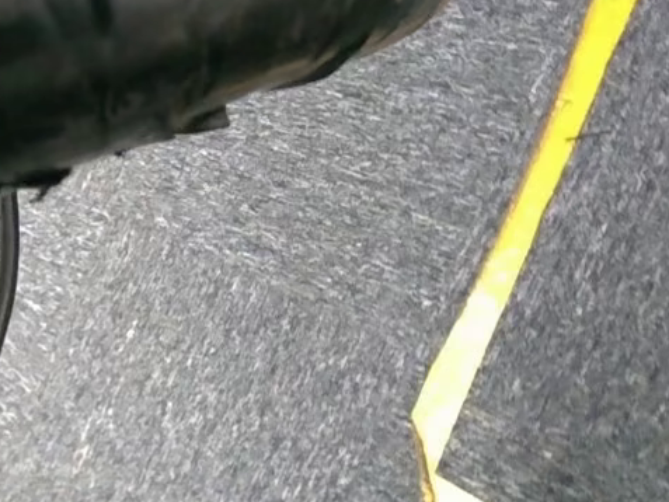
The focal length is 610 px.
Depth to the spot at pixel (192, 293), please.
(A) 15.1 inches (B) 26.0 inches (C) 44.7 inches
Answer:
(A)
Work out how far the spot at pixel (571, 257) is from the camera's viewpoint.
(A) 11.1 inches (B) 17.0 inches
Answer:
(A)
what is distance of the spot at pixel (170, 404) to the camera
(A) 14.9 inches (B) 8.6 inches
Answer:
(A)
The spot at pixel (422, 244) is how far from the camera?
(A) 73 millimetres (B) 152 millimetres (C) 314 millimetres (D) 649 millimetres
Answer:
(C)
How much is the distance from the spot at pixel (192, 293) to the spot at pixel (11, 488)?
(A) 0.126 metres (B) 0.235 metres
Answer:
(B)
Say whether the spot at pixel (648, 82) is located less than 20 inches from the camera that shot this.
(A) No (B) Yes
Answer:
(B)
